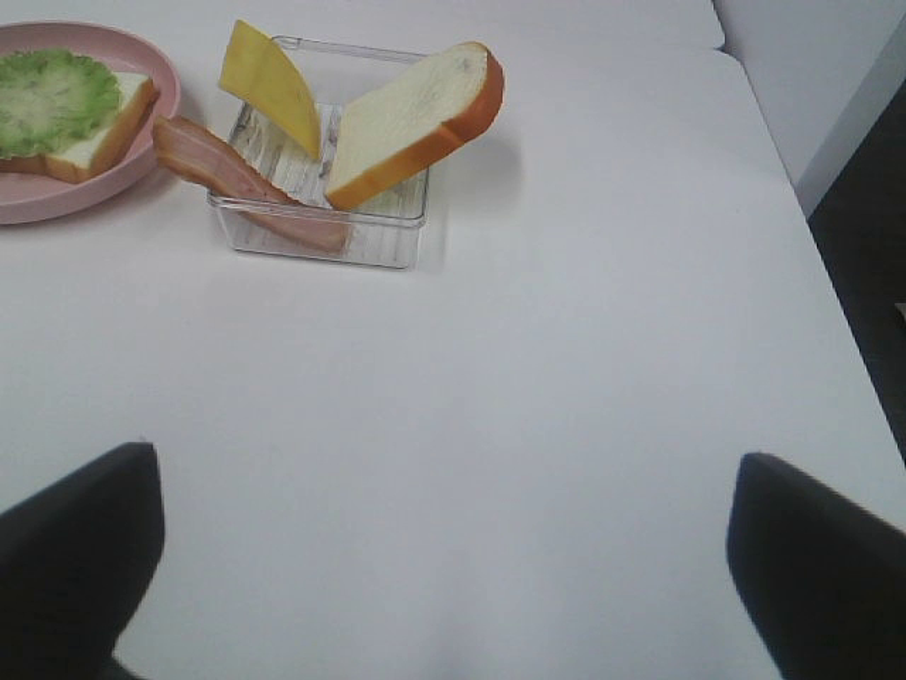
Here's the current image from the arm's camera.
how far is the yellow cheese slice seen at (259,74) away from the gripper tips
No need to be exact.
approximately 44 cm
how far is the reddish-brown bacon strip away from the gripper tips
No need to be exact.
approximately 35 cm
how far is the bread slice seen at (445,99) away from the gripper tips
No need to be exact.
approximately 36 cm
